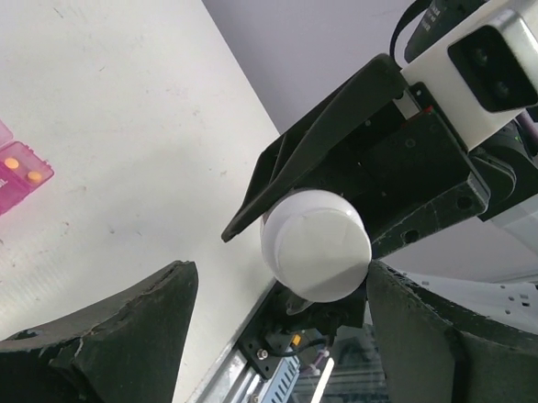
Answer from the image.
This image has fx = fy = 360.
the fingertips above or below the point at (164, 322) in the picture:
above
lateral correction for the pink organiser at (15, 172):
left
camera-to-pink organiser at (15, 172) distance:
0.291 metres
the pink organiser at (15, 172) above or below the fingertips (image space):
above
